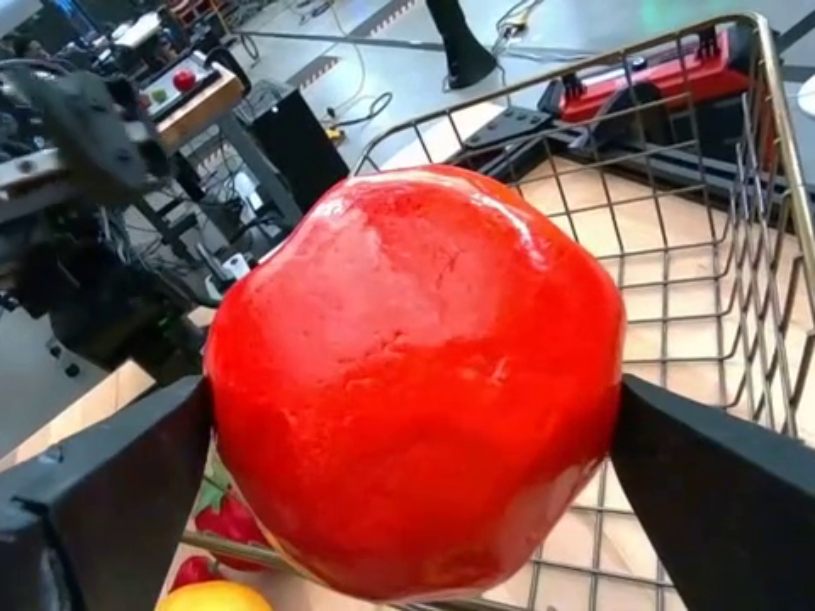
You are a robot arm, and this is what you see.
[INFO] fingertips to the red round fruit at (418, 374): 2.5 centimetres.
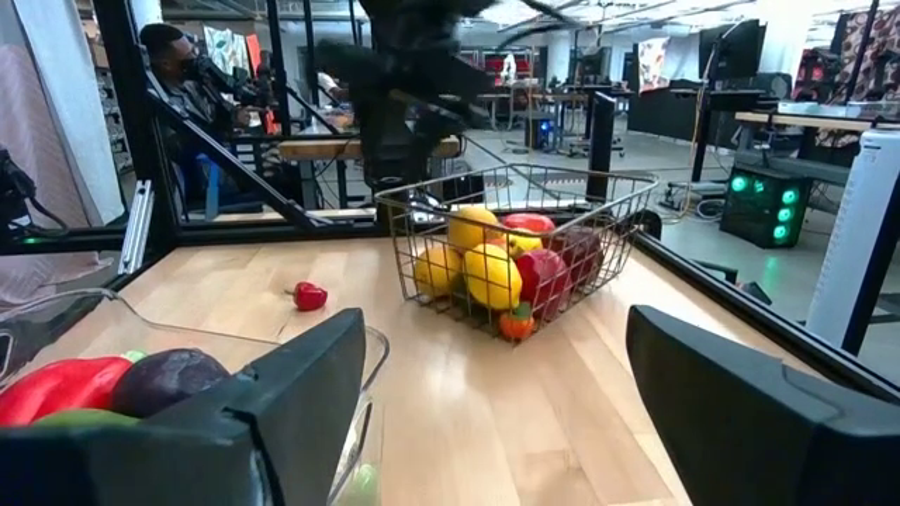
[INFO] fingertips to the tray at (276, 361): 5.1 centimetres.
